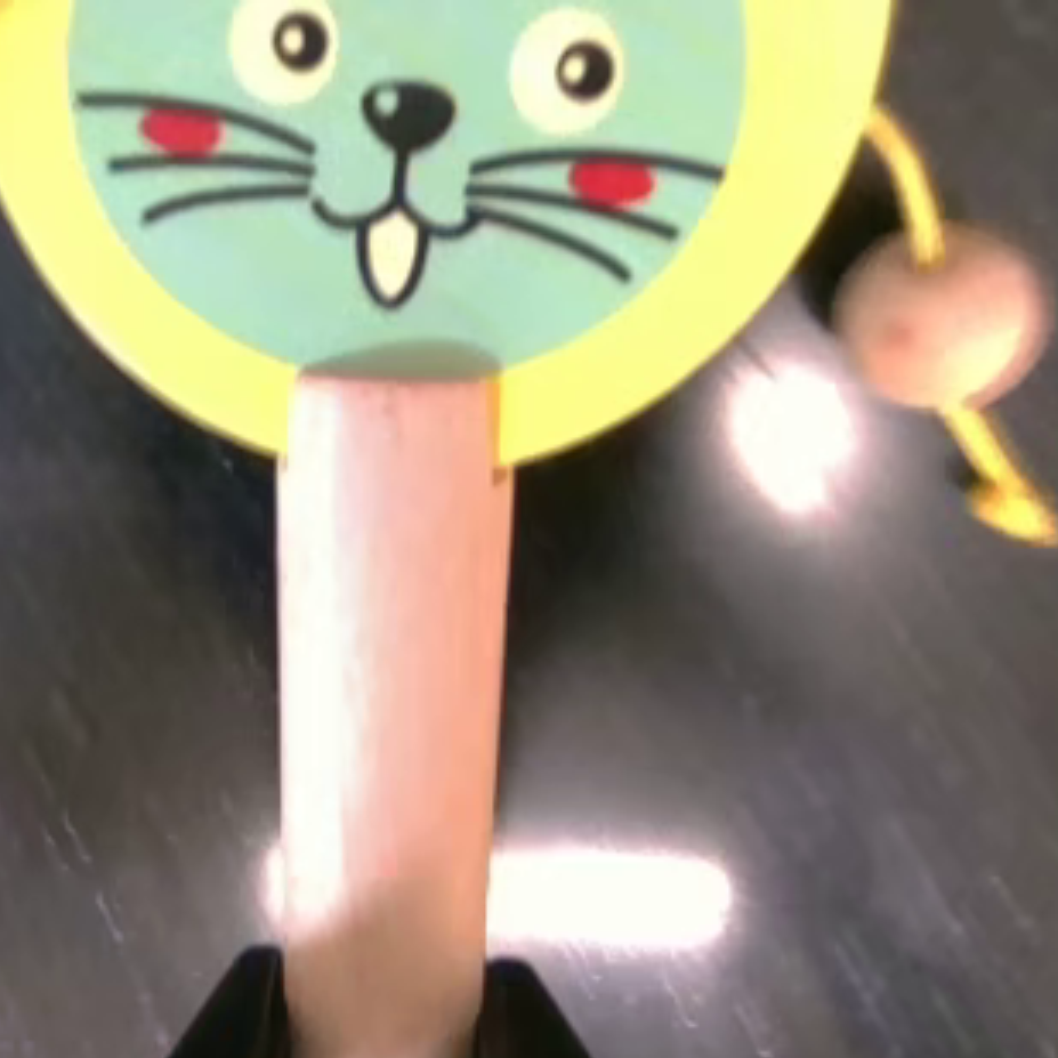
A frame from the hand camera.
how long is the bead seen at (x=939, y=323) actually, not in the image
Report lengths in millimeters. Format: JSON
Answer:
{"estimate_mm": 14}
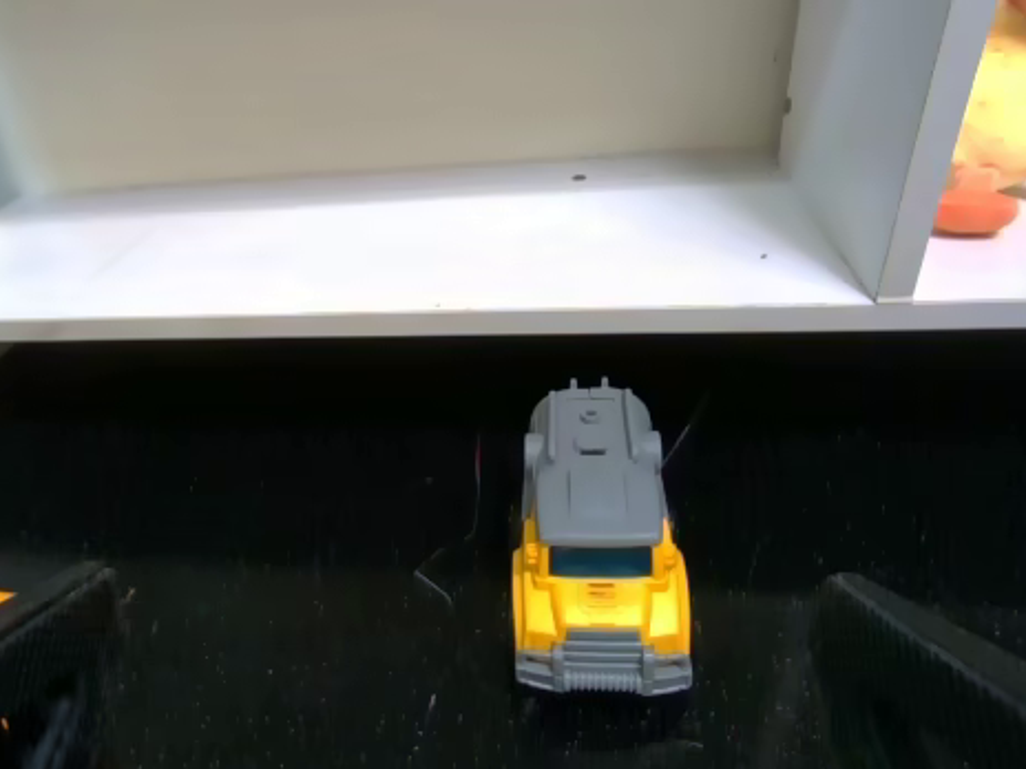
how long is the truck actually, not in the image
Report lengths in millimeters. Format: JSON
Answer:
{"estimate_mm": 112}
